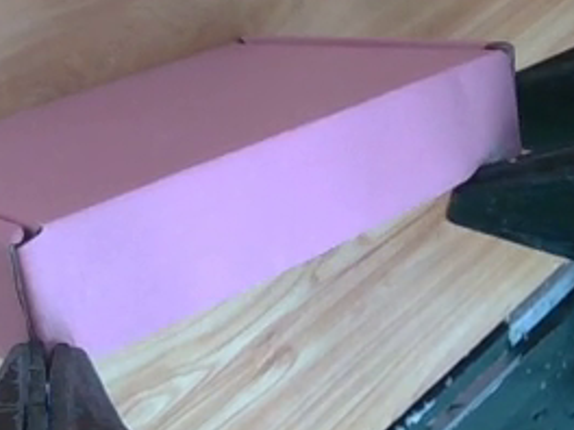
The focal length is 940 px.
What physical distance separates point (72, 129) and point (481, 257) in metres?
0.217

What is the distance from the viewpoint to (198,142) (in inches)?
6.84

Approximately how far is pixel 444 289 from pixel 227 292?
209 millimetres

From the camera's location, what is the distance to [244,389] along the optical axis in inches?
11.62

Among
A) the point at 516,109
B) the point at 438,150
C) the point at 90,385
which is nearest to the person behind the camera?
the point at 90,385

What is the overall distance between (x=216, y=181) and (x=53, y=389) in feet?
0.174

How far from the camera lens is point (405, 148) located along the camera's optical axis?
195 mm

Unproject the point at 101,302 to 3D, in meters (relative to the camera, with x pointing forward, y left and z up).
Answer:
(0.146, 0.029, -0.014)

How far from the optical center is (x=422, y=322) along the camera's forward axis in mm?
356

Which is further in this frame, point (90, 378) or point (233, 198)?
point (233, 198)

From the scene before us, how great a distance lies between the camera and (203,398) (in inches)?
11.10

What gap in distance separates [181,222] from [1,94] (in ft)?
0.274

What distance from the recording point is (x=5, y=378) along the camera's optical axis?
0.399ft

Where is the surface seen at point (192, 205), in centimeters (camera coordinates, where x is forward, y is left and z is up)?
(15.7, 1.6, 0.2)

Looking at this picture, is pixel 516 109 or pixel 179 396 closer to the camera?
pixel 516 109

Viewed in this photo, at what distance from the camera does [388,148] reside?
0.191 meters

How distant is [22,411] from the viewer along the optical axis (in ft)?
0.353

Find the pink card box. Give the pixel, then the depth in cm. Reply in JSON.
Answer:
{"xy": [203, 159], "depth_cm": 16.1}
